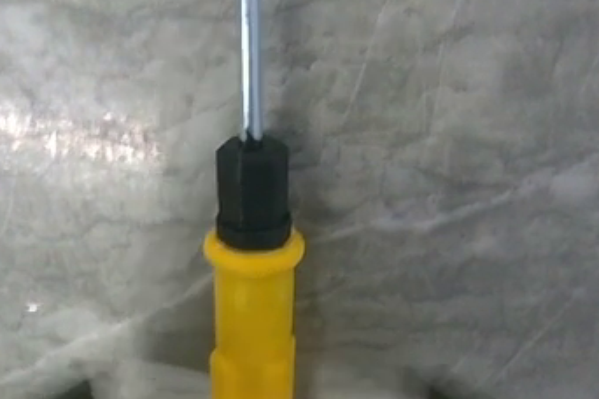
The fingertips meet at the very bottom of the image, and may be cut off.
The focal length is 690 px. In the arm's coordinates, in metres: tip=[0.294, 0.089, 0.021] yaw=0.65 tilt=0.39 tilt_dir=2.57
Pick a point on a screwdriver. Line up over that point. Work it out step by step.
Screwdriver: pixel (254, 247)
Spot straight below the gripper: (256, 389)
Offset right in the image ≈ 0.002 m
Offset up in the image ≈ 0.037 m
Image right, in the arm's axes = (cos(yaw), sin(yaw)) = (cos(0.65), sin(0.65)) = (0.796, 0.605)
Image up, in the arm's axes = (-sin(yaw), cos(yaw)) = (-0.605, 0.796)
Move = offset right · image right + offset up · image up = 0.002 · (0.796, 0.605) + 0.037 · (-0.605, 0.796) = (-0.021, 0.031) m
Goal = tip + move = (0.294, 0.089) + (-0.021, 0.031) = (0.273, 0.120) m
Distance to move = √((-0.021)² + 0.031²) = 0.037 m
Lined up before moving (within 0.02 m)? 0.037 ≥ 0.02, so no
